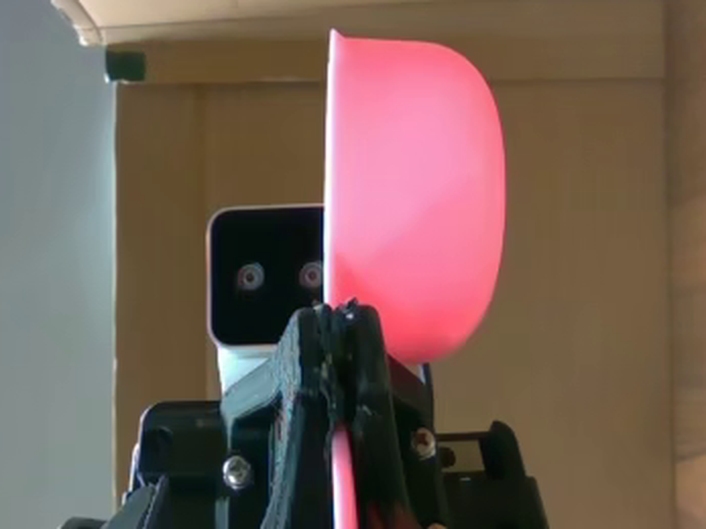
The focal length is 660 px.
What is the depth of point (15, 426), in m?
2.196
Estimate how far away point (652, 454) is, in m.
0.816
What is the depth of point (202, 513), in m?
0.157
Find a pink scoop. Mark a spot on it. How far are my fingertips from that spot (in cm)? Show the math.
Where the fingertips would meet: pixel (262, 518), depth ≈ 9.5 cm
Pink scoop: pixel (414, 125), depth ≈ 12.6 cm
Forward = object depth − fingertip depth = 12.6 − 9.5 = 3.1 cm
Right of the fingertips ≈ 2.9 cm
Down from the fingertips ≈ -6.4 cm
Distance = √(forward² + right² + down²) = √(3.1² + 2.9² + (-6.4)²) = 7.7 cm
